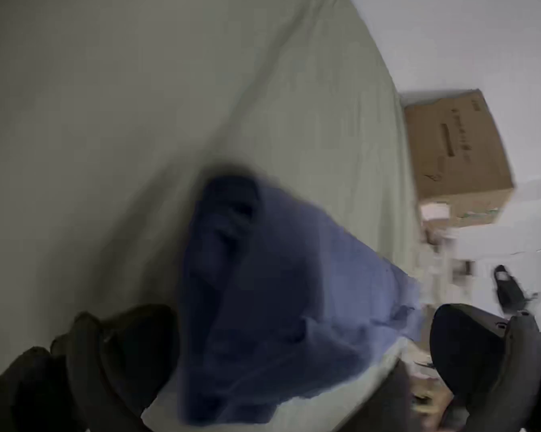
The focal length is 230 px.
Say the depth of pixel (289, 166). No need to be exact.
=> ~168 millimeters
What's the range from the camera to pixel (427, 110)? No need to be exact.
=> ~948 millimeters
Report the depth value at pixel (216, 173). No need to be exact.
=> ~116 millimeters
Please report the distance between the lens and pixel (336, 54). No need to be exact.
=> ~282 millimeters
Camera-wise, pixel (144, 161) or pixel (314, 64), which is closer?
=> pixel (144, 161)
